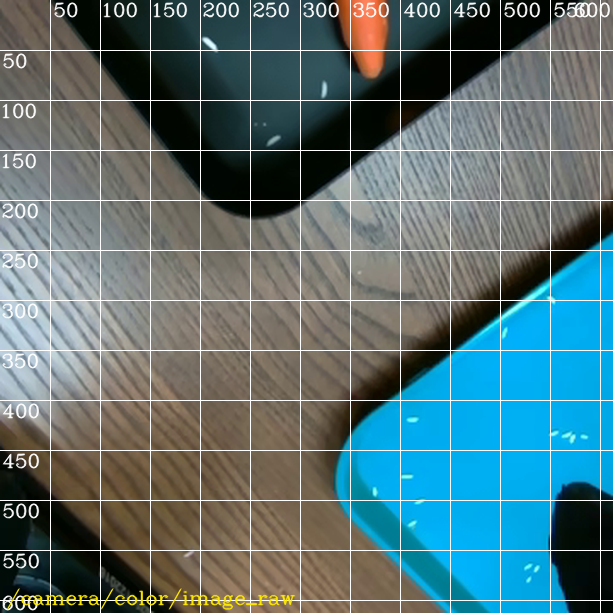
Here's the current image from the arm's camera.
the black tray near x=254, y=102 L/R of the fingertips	left
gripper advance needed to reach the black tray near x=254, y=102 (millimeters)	153
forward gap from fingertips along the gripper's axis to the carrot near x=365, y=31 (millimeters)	144
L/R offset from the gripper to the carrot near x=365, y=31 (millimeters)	right 26
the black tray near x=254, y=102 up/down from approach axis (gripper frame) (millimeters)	up 50
